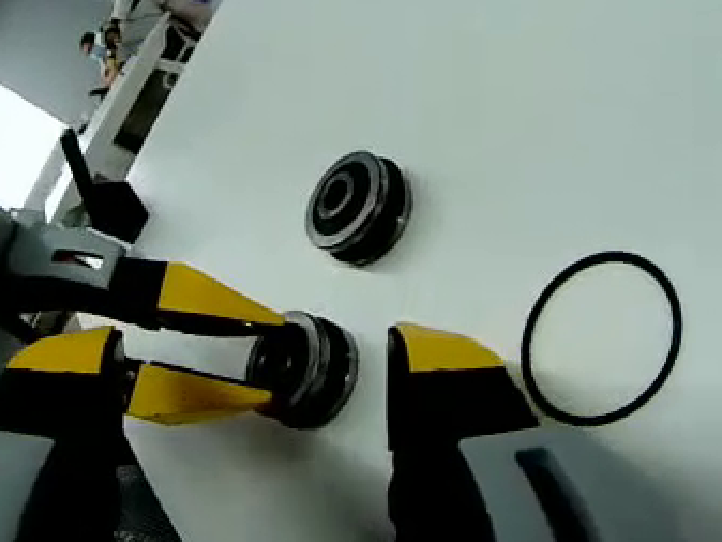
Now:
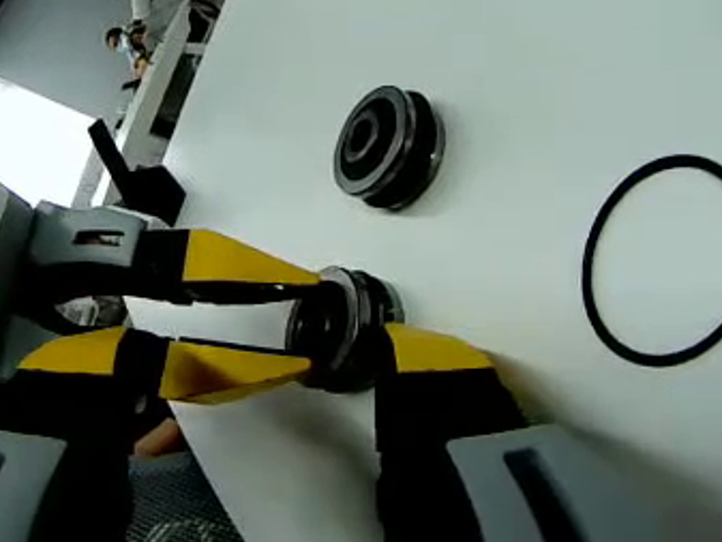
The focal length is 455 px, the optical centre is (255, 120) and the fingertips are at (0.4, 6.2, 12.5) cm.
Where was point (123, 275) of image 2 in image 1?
[98, 295]
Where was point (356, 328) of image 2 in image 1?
[315, 368]
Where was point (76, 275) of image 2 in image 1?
[51, 289]
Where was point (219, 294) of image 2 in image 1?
[188, 324]
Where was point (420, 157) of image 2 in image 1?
[388, 220]
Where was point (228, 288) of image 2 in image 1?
[198, 320]
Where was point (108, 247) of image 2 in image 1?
[85, 268]
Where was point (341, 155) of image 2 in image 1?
[314, 210]
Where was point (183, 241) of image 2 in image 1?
[160, 272]
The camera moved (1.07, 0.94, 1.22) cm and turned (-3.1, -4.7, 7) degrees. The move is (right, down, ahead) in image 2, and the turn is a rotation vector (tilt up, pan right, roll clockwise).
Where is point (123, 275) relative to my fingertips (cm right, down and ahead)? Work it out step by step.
In image 1: (98, 295)
Lens distortion: large, but it has little effect on this depth
Corrected for the turn = (98, 295) rotated by (3.1, 4.7, -7) degrees = (161, 279)
Disparity in x = 161 − 123 = 38 px
Pixels from centre = 161 − 255 = -94 px
Depth = (focal length × move right − pixels from centre × move ahead) / disparity = (455 × 1.07 − (-94) × 1.22) / 38 = (486.85 − (-114.68)) / 38 = 601.53 / 38 = 15.8 cm
Right of the camera ≈ -5.0 cm
Down from the camera ≈ 5.8 cm
Offset = (right, down, depth) − fingertips = (-5.0, 5.8, 15.8) − (0.4, 6.2, 12.5) = (-5.4, -0.4, 3.3) cm
Between the fingers? no
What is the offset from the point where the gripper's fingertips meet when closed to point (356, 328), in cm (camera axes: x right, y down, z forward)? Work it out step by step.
In image 1: (315, 368)
Lens distortion: too large to triangulate
Estimated depth ≈ 11.7 cm
Right of the camera ≈ 2.8 cm
Down from the camera ≈ 5.9 cm
Offset = (right, down, depth) − fingertips = (2.8, 5.9, 11.7) − (0.4, 6.2, 12.5) = (2.4, -0.3, -0.8) cm
Between the fingers? maybe
